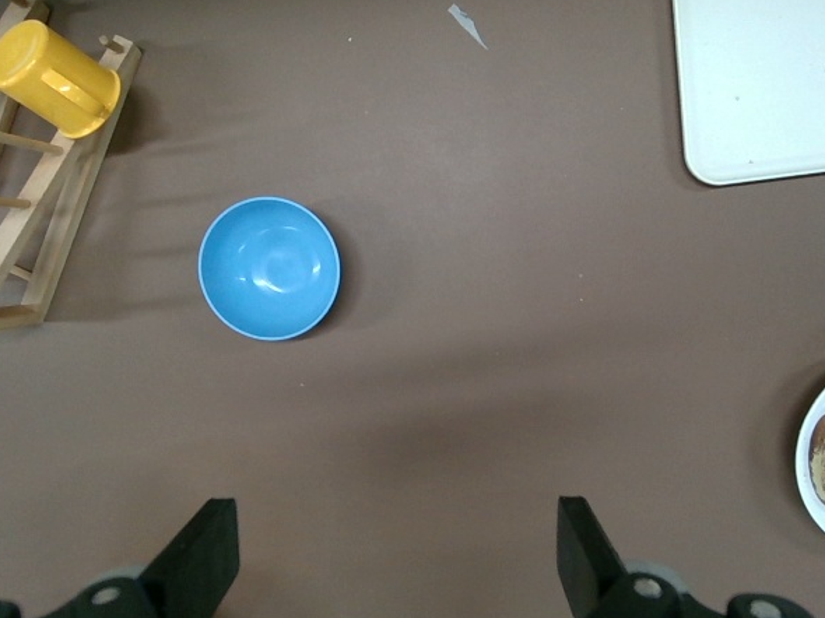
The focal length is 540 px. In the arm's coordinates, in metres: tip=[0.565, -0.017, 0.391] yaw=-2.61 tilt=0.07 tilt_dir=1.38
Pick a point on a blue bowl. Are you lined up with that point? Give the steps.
Blue bowl: pixel (269, 256)
Going straight down, the gripper lands at: (441, 310)
Error right in the picture ≈ -0.173 m
Error up in the picture ≈ 0.060 m
Picture right, in the arm's axes = (cos(yaw), sin(yaw)) = (cos(-2.61), sin(-2.61)) = (-0.862, -0.507)
Picture up, in the arm's axes = (-sin(yaw), cos(yaw)) = (0.507, -0.862)
Move = error right * picture right + error up * picture up = -0.173 * (-0.862, -0.507) + 0.060 * (0.507, -0.862) = (0.180, 0.036) m
New position = tip + move = (0.565, -0.017) + (0.180, 0.036) = (0.745, 0.019) m
Distance to move = sqrt(0.180^2 + 0.036^2) = 0.184 m
Lined up (within 0.02 m)? 0.184 >= 0.02, so no
